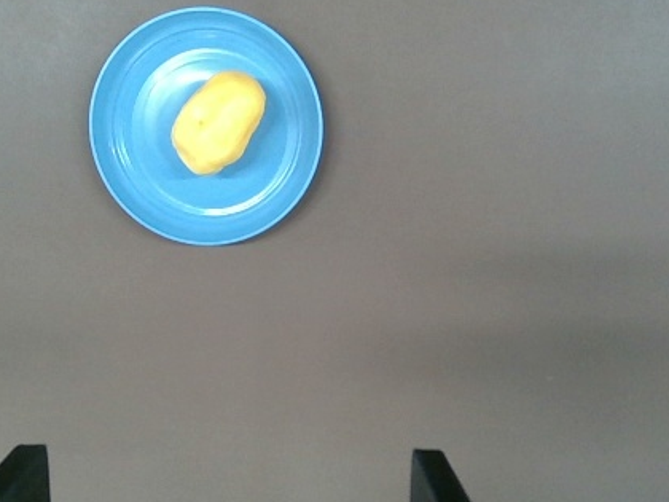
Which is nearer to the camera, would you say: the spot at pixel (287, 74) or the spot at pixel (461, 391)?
the spot at pixel (287, 74)
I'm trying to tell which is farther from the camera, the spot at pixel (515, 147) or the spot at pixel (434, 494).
the spot at pixel (515, 147)
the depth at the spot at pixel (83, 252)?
roughly 556 millimetres
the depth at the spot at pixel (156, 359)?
roughly 581 millimetres
